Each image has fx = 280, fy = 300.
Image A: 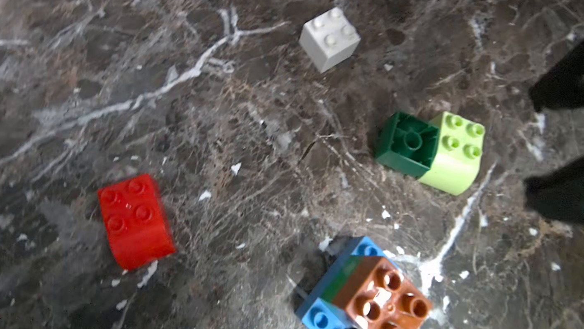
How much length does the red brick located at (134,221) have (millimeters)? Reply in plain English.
Physically, the red brick located at (134,221) is about 50 mm in length.
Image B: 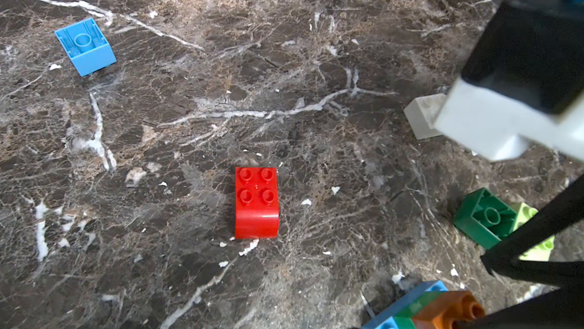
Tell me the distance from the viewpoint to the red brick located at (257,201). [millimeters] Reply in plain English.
The red brick located at (257,201) is at a depth of 203 mm.
